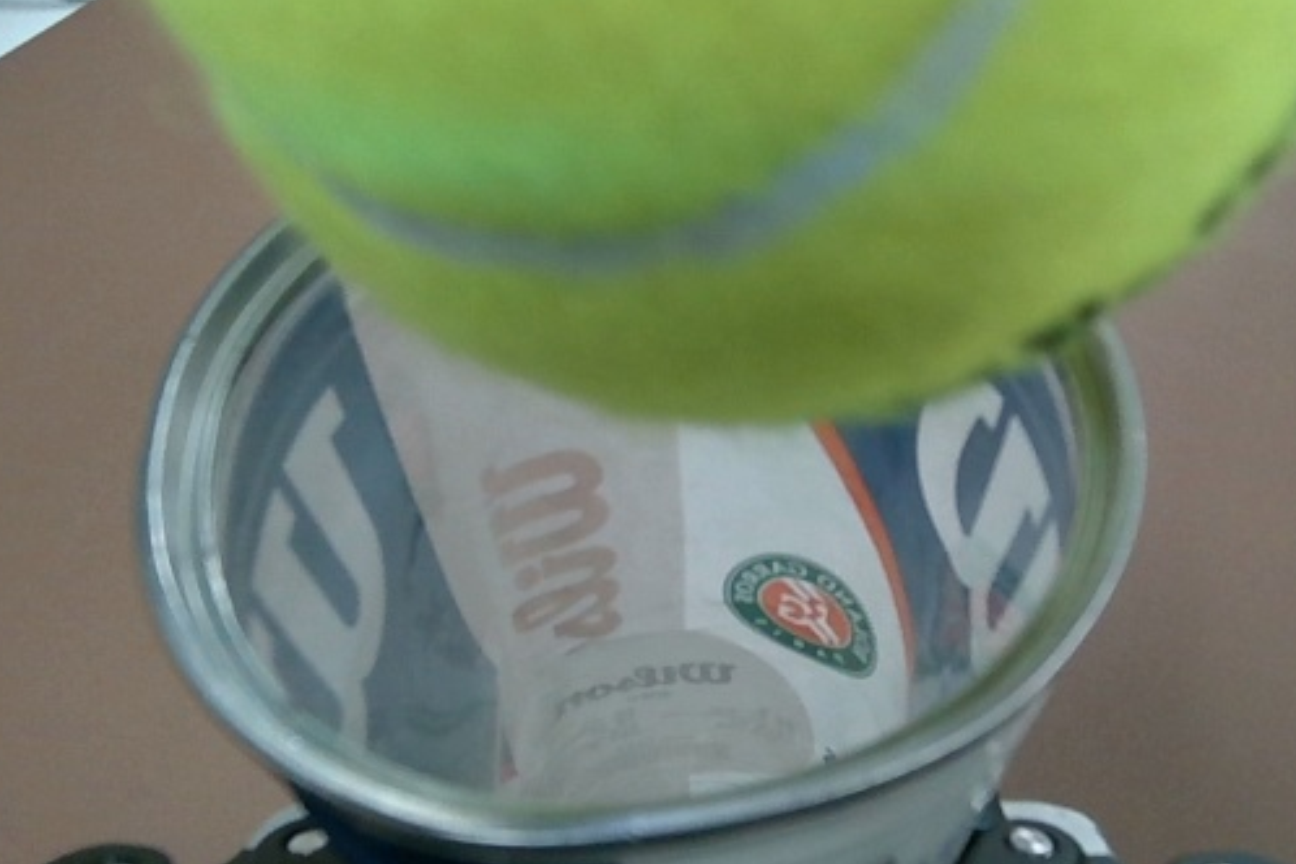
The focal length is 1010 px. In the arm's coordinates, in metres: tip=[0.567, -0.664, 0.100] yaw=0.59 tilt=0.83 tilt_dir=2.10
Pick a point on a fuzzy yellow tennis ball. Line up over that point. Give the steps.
Fuzzy yellow tennis ball: at (714, 87)
Going straight down, the gripper lands at: (696, 777)
Error right in the picture ≈ 0.001 m
Error up in the picture ≈ 0.001 m
Picture right, in the arm's axes = (cos(yaw), sin(yaw)) = (cos(0.59), sin(0.59)) = (0.831, 0.556)
Picture up, in the arm's axes = (-sin(yaw), cos(yaw)) = (-0.556, 0.831)
Move = error right · picture right + error up · picture up = 0.001 · (0.831, 0.556) + 0.001 · (-0.556, 0.831) = (0.000, 0.001) m
Target = tip + move = (0.567, -0.664) + (0.000, 0.001) = (0.567, -0.663) m
Length of the move = √(0.000² + 0.001²) = 0.001 m
Lined up to begin with (within 0.02 m)? 0.001 < 0.02, so yes
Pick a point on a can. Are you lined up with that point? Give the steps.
Can: at (651, 709)
Going straight down, the gripper lands at: (696, 777)
Error right in the picture ≈ -0.010 m
Error up in the picture ≈ 0.023 m
Picture right, in the arm's axes = (cos(yaw), sin(yaw)) = (cos(0.59), sin(0.59)) = (0.831, 0.556)
Picture up, in the arm's axes = (-sin(yaw), cos(yaw)) = (-0.556, 0.831)
Move = error right · picture right + error up · picture up = -0.010 · (0.831, 0.556) + 0.023 · (-0.556, 0.831) = (-0.021, 0.014) m
Target = tip + move = (0.567, -0.664) + (-0.021, 0.014) = (0.546, -0.650) m
Length of the move = √((-0.021)² + 0.014²) = 0.025 m
Lined up (within 0.02 m)? 0.025 ≥ 0.02, so no
